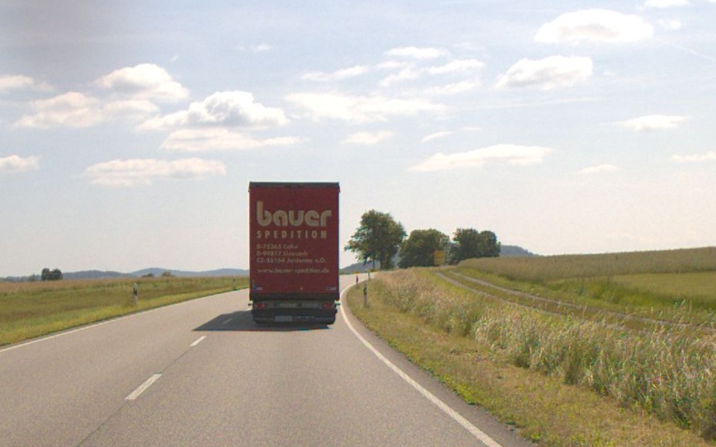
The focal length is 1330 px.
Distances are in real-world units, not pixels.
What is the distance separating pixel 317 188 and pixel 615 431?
24.1 m

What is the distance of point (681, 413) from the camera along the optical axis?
14666mm

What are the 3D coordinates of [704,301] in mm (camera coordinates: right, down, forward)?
(10457, 2256, 40762)

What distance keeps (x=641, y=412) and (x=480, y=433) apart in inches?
116

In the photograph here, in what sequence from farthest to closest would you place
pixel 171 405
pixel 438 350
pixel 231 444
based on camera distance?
pixel 438 350, pixel 171 405, pixel 231 444

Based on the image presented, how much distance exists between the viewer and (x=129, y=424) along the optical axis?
527 inches

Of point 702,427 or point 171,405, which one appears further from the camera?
point 171,405

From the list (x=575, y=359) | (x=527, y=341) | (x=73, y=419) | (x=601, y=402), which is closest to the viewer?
(x=73, y=419)

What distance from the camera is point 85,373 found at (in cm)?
2012

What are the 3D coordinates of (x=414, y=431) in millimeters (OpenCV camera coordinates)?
(550, 1954, 13071)

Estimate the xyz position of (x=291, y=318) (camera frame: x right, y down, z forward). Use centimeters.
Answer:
(-185, 252, 3685)

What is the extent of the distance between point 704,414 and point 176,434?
5.45m

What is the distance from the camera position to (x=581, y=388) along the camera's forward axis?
1842 centimetres

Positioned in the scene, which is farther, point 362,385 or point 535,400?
point 362,385

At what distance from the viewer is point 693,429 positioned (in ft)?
44.9

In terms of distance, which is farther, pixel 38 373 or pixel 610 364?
pixel 38 373

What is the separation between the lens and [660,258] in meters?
71.4

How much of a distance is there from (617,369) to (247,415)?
5.84 m

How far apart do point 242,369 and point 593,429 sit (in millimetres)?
9307

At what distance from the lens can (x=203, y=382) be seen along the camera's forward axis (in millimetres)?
18666

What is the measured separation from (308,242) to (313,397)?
66.3 ft

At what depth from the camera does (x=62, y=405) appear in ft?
49.8

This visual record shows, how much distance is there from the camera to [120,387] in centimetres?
1775
